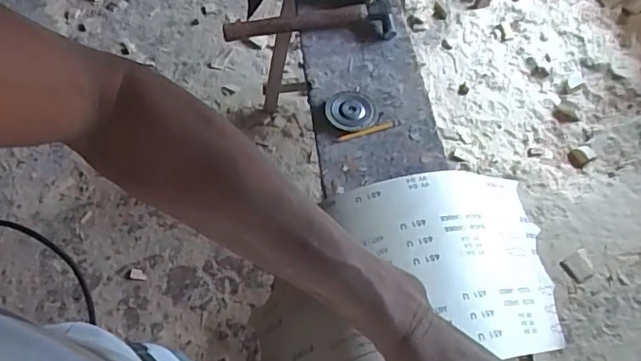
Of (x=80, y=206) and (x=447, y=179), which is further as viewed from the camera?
(x=80, y=206)

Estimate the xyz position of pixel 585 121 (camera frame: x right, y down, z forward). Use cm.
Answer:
(90.1, -20.0, 182.8)

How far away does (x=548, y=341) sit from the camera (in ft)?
2.793

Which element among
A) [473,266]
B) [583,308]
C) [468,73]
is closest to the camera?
[473,266]

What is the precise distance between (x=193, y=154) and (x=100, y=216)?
4.551 ft

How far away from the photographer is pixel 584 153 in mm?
1750

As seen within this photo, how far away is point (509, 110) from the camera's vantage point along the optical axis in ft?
6.083

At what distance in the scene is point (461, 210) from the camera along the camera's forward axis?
0.874 m

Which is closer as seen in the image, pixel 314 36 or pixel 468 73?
pixel 314 36

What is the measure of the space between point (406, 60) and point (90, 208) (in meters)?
1.081

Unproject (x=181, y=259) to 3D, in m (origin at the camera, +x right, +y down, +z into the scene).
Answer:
(-0.393, 0.222, 1.563)

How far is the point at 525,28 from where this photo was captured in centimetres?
207.4

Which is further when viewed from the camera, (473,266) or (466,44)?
(466,44)

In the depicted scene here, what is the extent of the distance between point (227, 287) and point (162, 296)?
6.91 inches

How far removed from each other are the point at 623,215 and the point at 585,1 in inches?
38.87

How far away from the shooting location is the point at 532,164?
1725 mm

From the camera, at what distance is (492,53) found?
202.1 centimetres

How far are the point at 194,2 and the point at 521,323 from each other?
1744mm

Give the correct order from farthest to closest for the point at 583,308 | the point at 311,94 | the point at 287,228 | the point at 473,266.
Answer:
the point at 583,308
the point at 311,94
the point at 473,266
the point at 287,228

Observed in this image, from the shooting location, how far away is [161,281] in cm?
153.1

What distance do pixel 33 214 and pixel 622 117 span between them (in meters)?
1.902

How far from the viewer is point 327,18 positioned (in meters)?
1.100

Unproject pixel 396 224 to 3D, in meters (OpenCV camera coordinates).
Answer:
(0.119, 0.068, 0.850)
